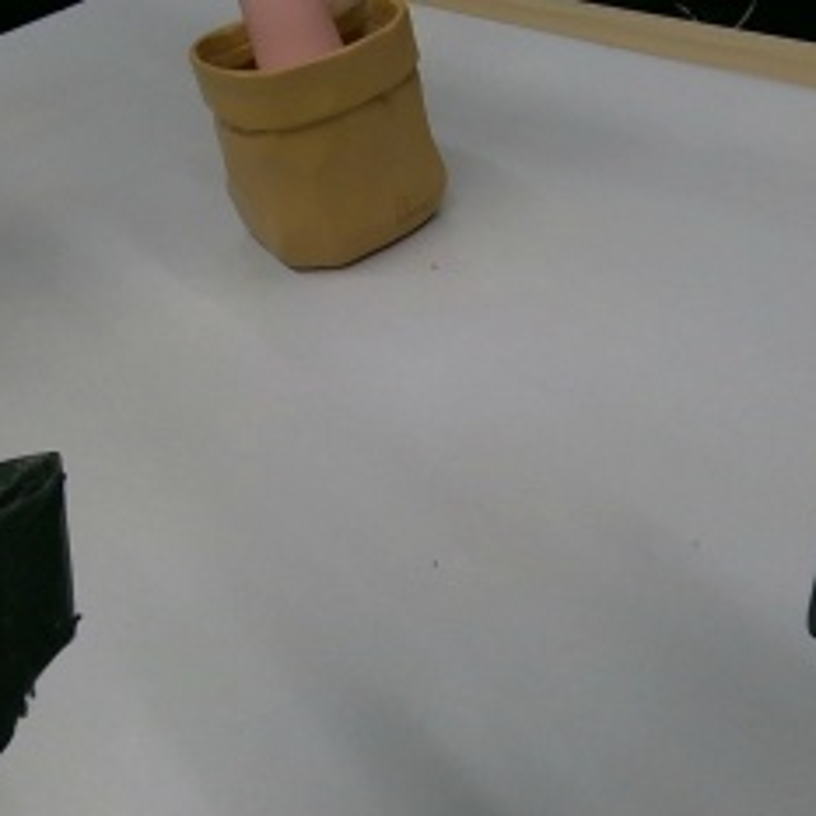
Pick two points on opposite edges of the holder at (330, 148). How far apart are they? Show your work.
Physical span ~ 7.3 cm
Opposite edges: (226, 159), (424, 115)
Span in the image = sqrt((424 - 226)**2 + (159 - 115)**2) = 203 px
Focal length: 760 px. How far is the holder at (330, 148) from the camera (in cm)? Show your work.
Depth = focal length * physical span / span in the image = 760 * 7.3 / 203 = 27.3 cm
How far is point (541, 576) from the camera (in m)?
0.189
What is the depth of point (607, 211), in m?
0.292
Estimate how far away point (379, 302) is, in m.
0.273
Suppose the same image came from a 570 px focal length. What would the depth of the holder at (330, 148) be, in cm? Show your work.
Depth = focal length * physical span / span in the image = 570 * 7.3 / 203 = 20.5 cm
